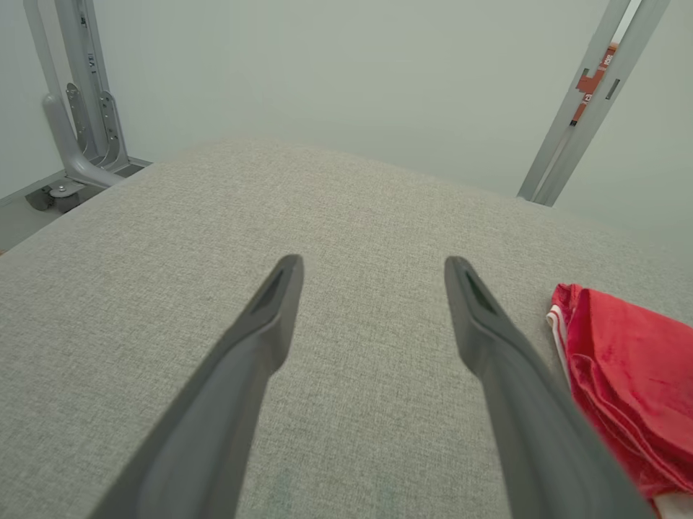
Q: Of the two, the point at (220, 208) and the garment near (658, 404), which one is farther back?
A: the point at (220, 208)
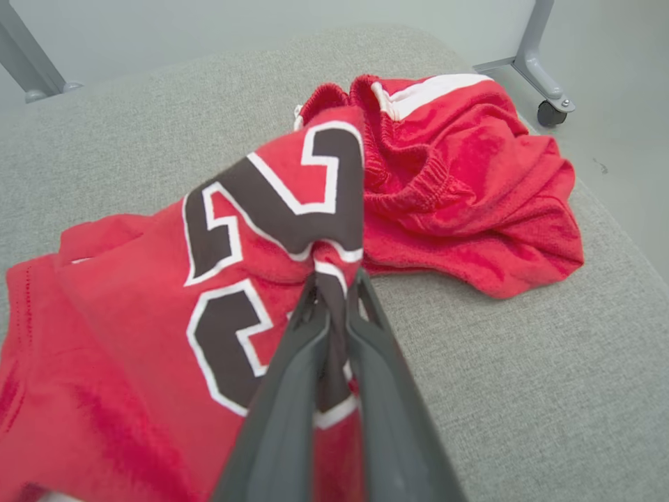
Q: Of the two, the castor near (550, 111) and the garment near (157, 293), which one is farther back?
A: the castor
